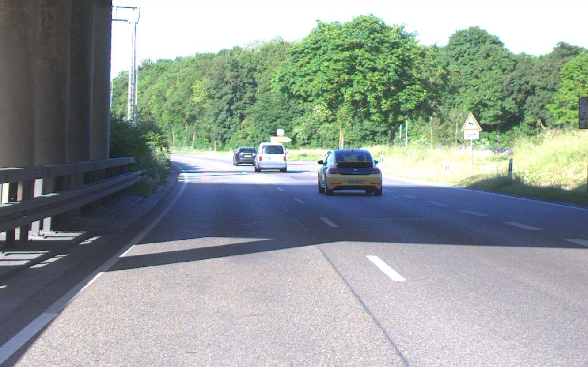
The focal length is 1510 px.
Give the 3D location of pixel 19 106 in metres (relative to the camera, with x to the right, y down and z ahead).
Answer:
(-4.56, -1.28, 25.08)

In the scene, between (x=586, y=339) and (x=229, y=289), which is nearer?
(x=586, y=339)

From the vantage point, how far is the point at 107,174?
33.5 metres

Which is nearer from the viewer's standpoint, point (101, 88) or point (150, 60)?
point (101, 88)

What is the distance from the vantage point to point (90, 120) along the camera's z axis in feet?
117

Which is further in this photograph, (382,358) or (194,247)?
(194,247)

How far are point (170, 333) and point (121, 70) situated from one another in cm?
2890

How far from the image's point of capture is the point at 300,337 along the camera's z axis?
1254 cm

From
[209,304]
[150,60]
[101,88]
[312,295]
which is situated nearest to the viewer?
[209,304]

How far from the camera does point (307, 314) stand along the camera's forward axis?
14.2 m

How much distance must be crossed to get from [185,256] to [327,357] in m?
10.7

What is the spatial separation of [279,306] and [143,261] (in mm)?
6020

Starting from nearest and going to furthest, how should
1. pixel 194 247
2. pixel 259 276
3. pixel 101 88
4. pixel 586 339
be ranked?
pixel 586 339, pixel 259 276, pixel 194 247, pixel 101 88

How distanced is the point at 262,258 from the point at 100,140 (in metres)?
14.9

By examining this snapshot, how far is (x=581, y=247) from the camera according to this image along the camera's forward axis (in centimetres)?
2400

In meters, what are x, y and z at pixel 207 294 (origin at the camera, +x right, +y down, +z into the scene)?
(-0.92, 1.18, 16.15)

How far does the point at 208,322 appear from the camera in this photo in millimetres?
13605

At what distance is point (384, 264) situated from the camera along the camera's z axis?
20.2 metres

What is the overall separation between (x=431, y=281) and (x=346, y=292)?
182 centimetres

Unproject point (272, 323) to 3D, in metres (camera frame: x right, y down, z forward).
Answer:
(-0.19, 1.24, 13.49)

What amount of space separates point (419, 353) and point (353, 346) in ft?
2.20

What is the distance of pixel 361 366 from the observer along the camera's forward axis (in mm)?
10809

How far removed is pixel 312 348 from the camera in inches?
464
